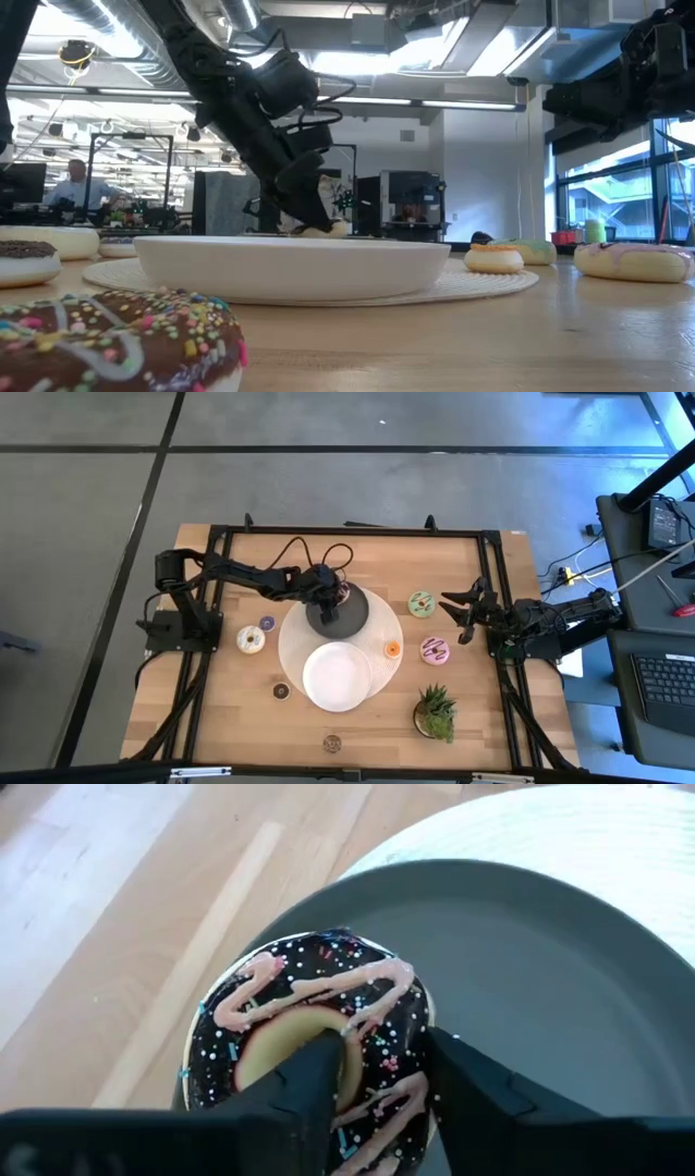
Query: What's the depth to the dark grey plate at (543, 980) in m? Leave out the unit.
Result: 0.147
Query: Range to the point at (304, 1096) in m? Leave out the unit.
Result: 0.064
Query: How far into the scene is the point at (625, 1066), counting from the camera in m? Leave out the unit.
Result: 0.134
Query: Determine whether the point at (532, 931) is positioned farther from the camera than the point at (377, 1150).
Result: Yes
